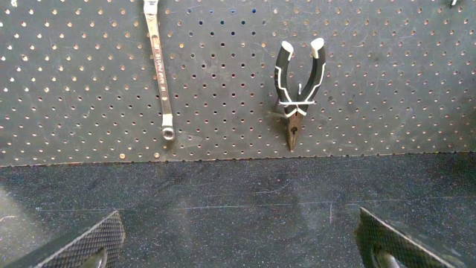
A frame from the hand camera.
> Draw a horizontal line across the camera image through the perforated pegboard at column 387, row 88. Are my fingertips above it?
no
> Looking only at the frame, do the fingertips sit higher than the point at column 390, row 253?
yes
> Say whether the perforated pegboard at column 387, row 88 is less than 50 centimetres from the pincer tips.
yes
